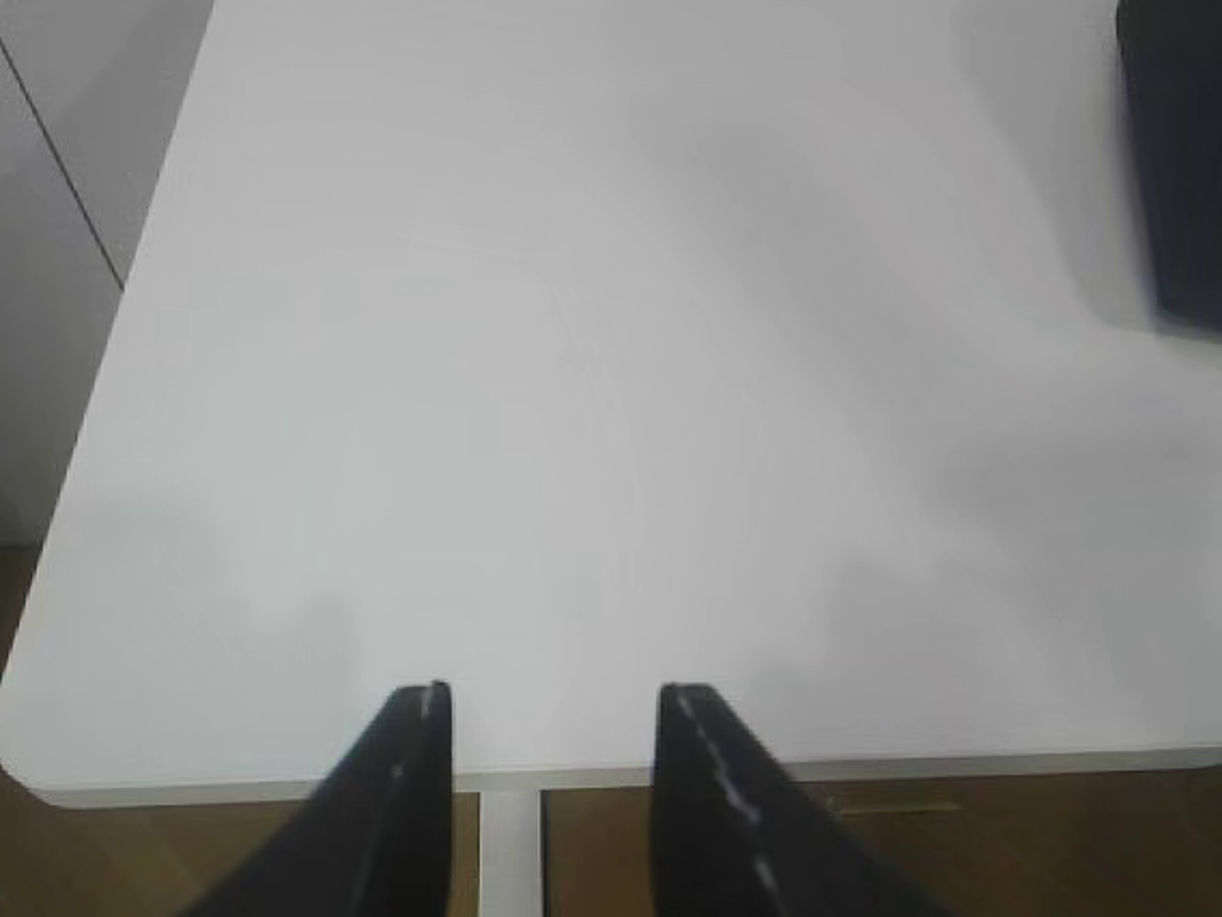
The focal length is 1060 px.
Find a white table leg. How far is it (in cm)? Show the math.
Position in the image: (508, 905)
Opposite edges: (480, 910), (541, 910)
Size in pixels = 541 - 480 = 61 px
Physical size ≈ 6.0 cm
Depth = focal length · physical size / size in pixels = 1060 · 6.0 / 61 = 104.3 cm
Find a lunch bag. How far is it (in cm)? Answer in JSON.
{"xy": [1180, 149], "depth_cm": 47.3}
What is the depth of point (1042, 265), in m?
0.459
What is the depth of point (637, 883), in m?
1.067
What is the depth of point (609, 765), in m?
0.333
